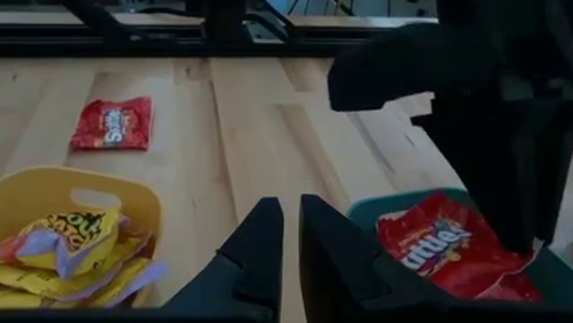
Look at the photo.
> Does the gap between the lens and the spot at pixel (292,53) exceed 100 centimetres? Write 1 for yes and 0 for no.
0
> From where the camera stands, is the spot at pixel (462,57) or the spot at pixel (272,66) closer? Reply in plain English.
Looks like the spot at pixel (462,57).
> Camera-to-spot at pixel (71,147) range? Give it in cm. Reply in plain English.
It's 37.0 centimetres away.
> From the camera, how far is the spot at pixel (109,98)? Give it in cm. Reply in plain English.
Depth: 44.6 centimetres.
> How far from the spot at pixel (71,147) is the spot at pixel (109,98)? Give it in cm. Reply in plain English.
Roughly 9.4 centimetres.
> Between the spot at pixel (170,246) and the spot at pixel (30,135), which is at greater depth? Reply in plain English.
The spot at pixel (30,135).
